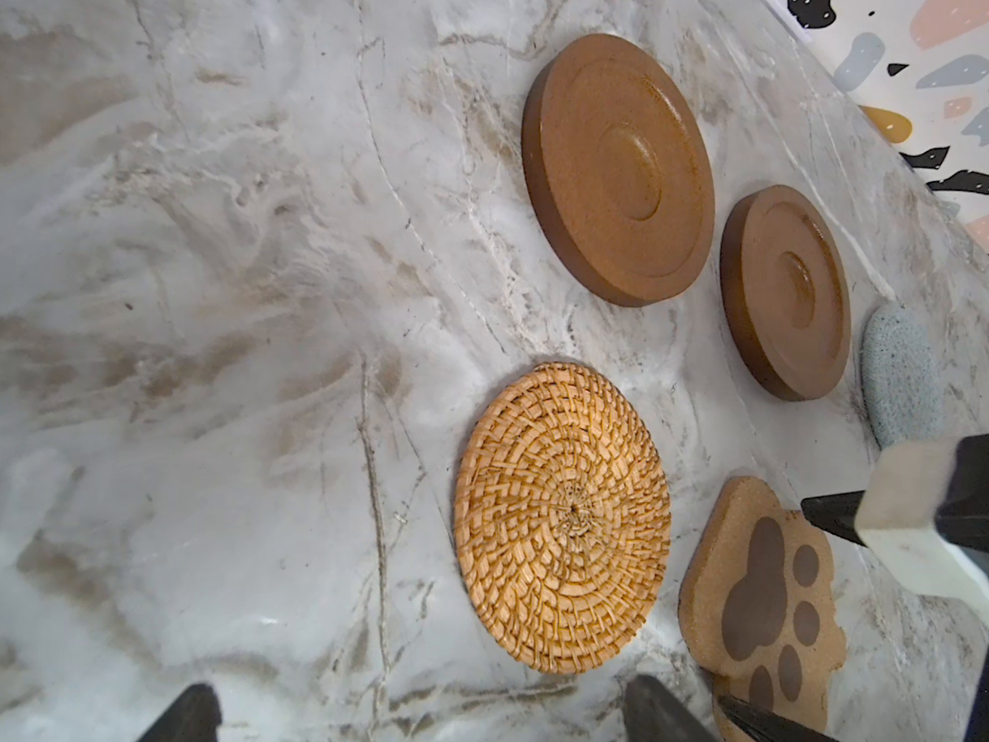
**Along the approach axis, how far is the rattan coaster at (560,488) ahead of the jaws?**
10.4 centimeters.

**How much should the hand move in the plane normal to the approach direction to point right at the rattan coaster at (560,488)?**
5.2 centimeters to the right; 3.2 centimeters down.

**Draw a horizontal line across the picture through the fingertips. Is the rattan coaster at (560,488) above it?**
Yes.

